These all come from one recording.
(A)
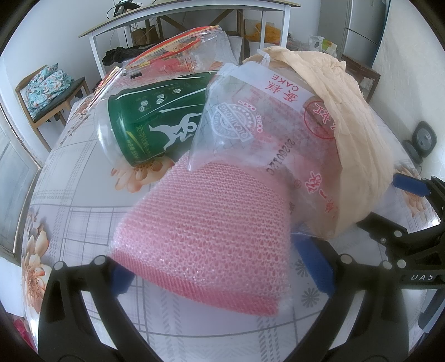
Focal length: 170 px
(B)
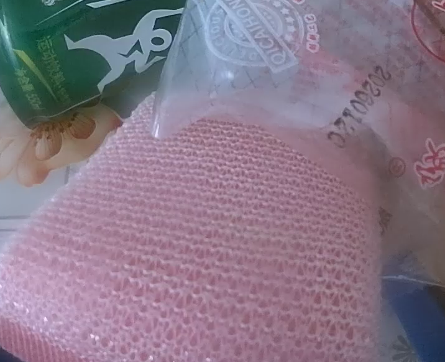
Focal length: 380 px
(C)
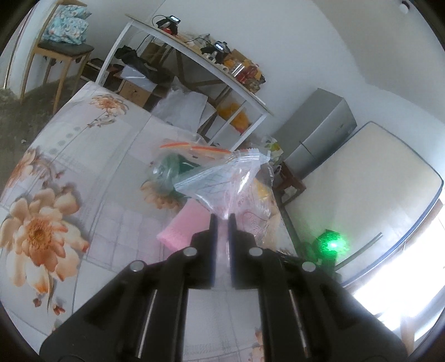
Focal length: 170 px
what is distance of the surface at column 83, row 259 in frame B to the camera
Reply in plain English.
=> It's about 2.4 inches away.
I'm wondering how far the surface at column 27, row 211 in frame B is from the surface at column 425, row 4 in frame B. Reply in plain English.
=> I get 5.3 inches.
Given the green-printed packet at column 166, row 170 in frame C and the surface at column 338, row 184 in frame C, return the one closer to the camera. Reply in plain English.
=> Should be the green-printed packet at column 166, row 170 in frame C.
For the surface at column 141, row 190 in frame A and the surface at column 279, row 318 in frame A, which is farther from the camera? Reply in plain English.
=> The surface at column 141, row 190 in frame A is the farther one.
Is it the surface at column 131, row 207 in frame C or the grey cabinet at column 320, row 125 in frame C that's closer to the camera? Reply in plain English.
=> The surface at column 131, row 207 in frame C is the nearer one.
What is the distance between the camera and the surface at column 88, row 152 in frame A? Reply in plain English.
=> Somewhere near 5.9 inches.
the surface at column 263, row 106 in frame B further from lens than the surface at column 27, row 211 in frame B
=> no
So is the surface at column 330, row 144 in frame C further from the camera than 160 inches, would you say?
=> no
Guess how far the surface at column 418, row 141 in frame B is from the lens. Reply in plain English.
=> 3.1 inches.
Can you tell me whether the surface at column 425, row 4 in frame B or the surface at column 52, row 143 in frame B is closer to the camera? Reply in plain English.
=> The surface at column 425, row 4 in frame B, by the look of it.
